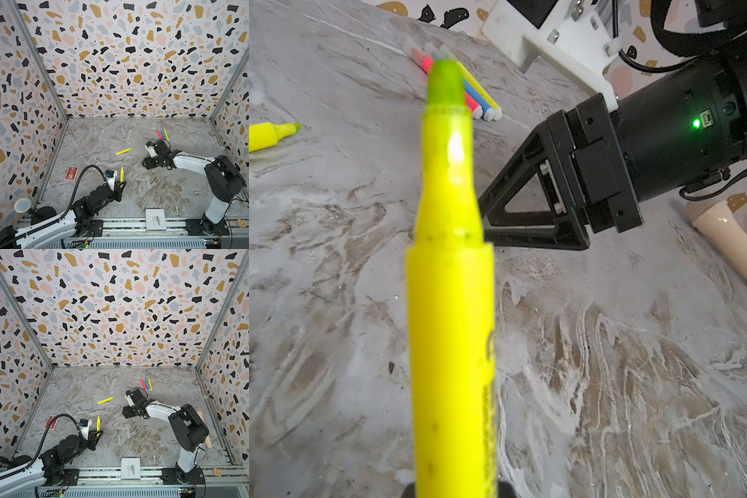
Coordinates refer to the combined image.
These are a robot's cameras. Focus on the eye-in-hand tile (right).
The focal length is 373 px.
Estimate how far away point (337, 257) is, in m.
0.245
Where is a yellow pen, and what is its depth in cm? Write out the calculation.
Position in the image: (452, 321)
Endpoints: (409, 337), (492, 335)
Apparent size = sqrt((492 - 409)**2 + (337 - 335)**2) = 83 px
Physical size ~ 1.3 cm
Depth = focal length * physical size / apparent size = 373 * 1.3 / 83 = 5.8 cm
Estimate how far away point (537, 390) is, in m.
0.255
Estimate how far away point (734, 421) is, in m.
0.329
